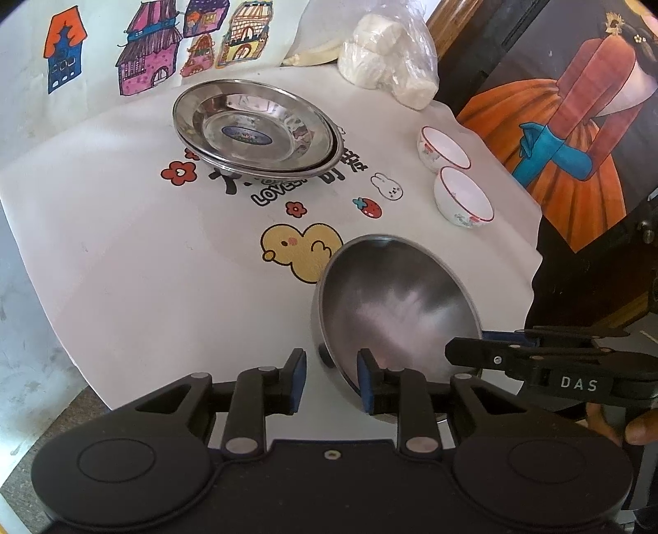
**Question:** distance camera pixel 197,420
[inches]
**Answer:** The range from the camera to pixel 197,420 is 2.8 inches.

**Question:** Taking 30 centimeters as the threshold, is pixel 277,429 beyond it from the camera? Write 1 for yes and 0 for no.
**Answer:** 0

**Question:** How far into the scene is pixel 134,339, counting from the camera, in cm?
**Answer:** Along the camera's viewing axis, pixel 134,339 is 15.6 centimeters out.

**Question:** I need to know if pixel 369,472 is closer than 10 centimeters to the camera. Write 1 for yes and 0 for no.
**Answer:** 1

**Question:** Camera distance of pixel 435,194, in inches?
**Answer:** The range from the camera to pixel 435,194 is 13.7 inches.

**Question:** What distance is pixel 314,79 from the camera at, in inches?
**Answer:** The distance between the lens and pixel 314,79 is 16.1 inches.

